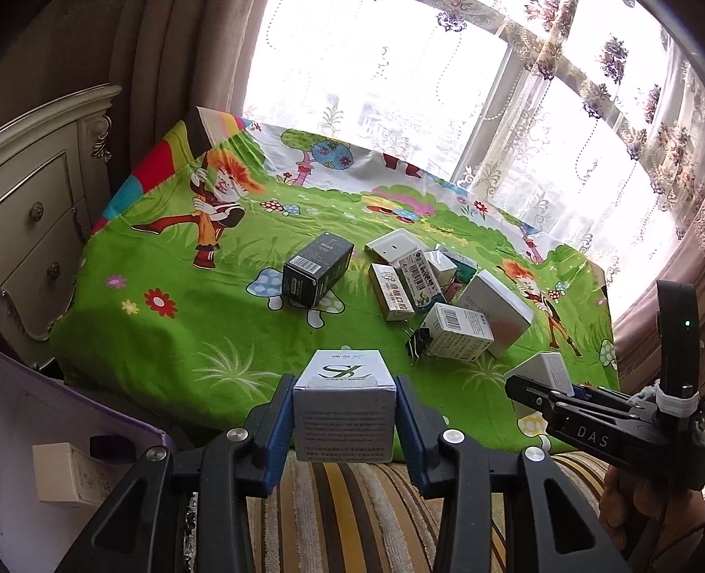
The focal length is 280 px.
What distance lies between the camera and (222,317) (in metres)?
0.235

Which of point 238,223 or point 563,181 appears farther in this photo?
point 563,181

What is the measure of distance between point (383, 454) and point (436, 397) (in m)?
0.157

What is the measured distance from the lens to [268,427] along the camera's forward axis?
79 millimetres

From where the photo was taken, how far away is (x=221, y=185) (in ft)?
1.282

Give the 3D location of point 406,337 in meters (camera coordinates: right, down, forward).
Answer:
(0.057, 0.053, 0.290)

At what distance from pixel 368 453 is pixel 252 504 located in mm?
81

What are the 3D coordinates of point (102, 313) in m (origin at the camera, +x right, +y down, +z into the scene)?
(-0.210, 0.018, 0.167)

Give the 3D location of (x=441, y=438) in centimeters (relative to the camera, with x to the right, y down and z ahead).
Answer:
(2.7, 4.5, 7.4)

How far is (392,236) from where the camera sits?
1.324 feet

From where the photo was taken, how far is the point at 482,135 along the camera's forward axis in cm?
63.7

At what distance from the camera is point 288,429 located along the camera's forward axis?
0.301 ft

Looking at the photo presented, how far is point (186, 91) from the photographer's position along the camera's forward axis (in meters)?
0.343

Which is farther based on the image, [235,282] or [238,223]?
[238,223]

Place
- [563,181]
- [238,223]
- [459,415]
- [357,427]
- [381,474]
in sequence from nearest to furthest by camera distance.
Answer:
[357,427] → [381,474] → [459,415] → [238,223] → [563,181]

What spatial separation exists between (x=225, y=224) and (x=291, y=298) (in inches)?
6.33

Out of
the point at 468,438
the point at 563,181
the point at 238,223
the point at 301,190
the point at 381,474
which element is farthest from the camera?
the point at 563,181

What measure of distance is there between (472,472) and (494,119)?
0.811 m

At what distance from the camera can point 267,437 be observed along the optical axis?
0.074 metres

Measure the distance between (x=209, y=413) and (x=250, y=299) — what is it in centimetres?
12.0

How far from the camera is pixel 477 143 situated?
25.83 inches

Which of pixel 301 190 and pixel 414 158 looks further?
pixel 414 158

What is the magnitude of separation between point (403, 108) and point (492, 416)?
0.669m
